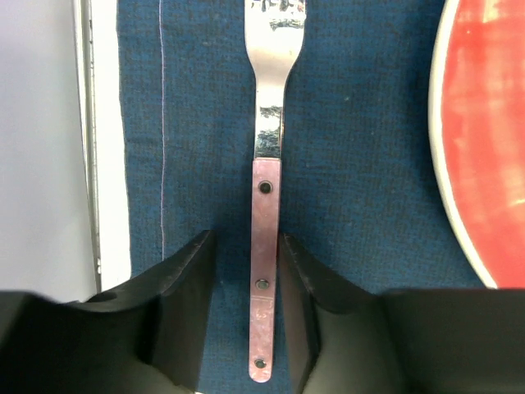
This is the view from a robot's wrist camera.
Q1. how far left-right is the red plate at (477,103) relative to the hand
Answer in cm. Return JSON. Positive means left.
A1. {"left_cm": -7.7}

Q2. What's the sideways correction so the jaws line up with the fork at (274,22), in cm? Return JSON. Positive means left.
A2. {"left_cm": -1.1}

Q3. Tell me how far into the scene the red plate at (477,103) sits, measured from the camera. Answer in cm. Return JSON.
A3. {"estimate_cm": 10.4}

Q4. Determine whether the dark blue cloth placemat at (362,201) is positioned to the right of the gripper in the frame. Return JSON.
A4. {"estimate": true}

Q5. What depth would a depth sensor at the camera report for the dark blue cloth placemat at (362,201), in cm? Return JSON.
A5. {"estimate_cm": 13.6}

